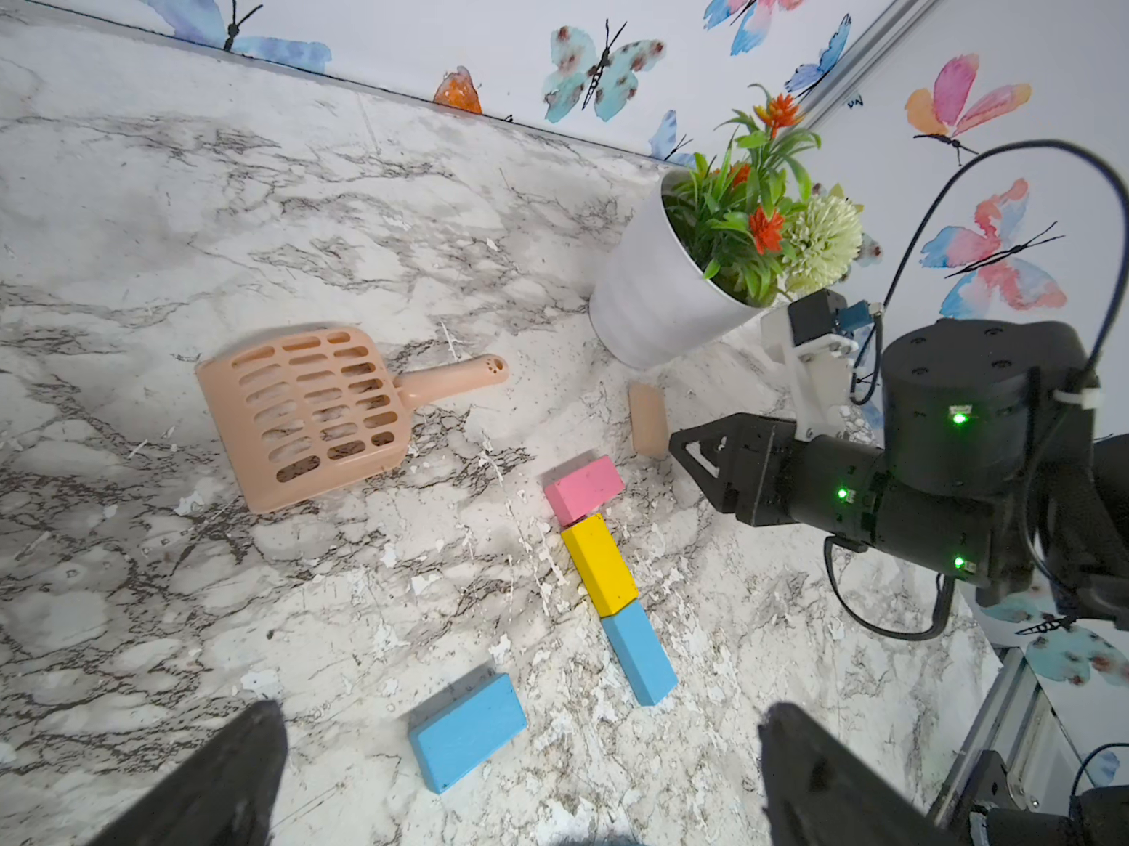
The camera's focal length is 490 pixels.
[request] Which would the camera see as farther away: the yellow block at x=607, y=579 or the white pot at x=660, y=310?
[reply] The white pot.
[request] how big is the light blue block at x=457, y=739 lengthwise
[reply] 5.9 cm.
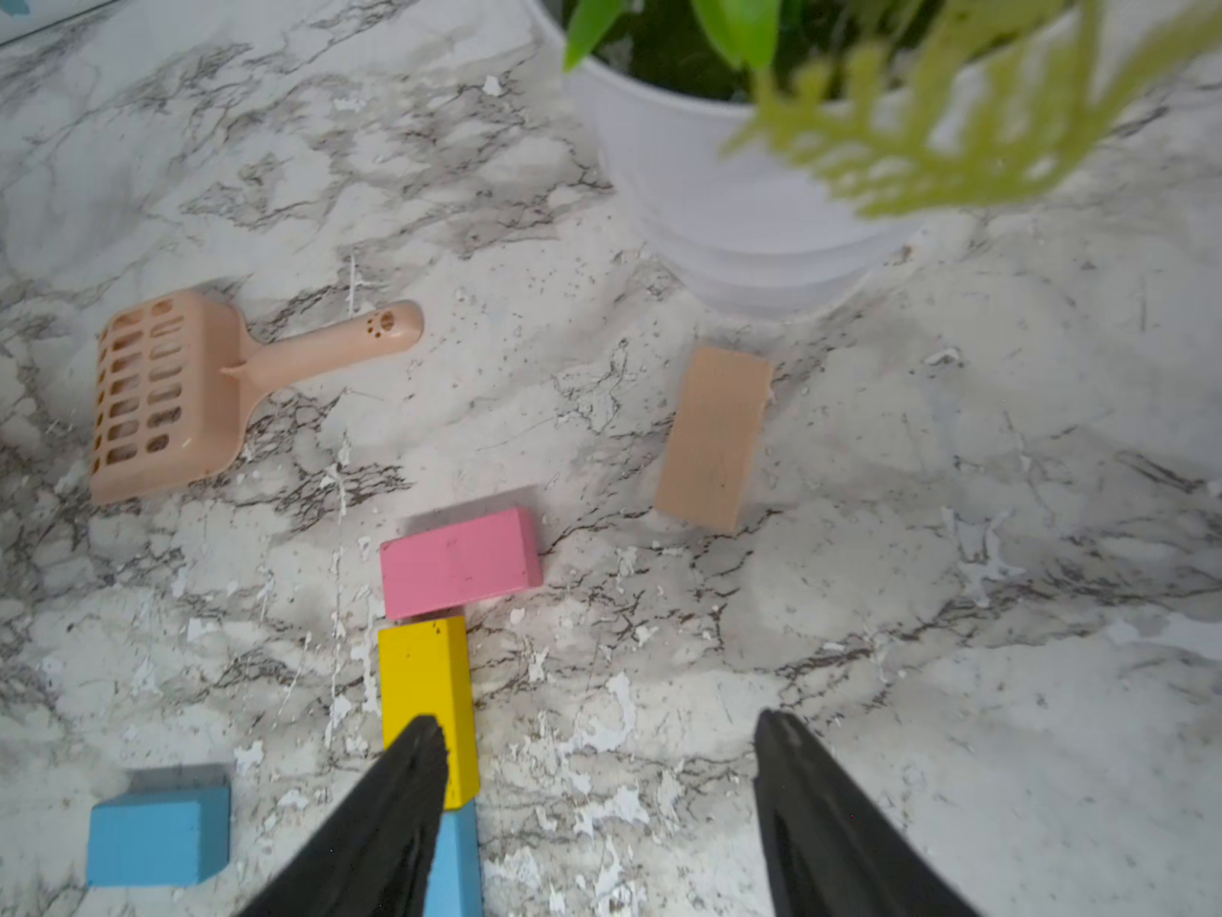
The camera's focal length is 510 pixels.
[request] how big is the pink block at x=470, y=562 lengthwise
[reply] 6.3 cm.
